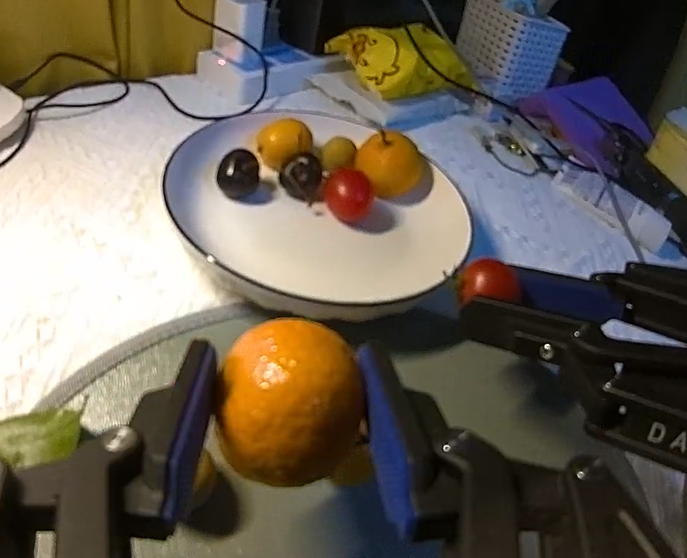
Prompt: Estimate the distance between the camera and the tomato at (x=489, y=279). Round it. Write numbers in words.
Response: seventeen centimetres

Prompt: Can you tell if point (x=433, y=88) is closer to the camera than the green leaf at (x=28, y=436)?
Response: no

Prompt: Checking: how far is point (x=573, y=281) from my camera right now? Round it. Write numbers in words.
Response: seventeen centimetres

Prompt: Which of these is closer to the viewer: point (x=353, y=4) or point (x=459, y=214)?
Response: point (x=459, y=214)

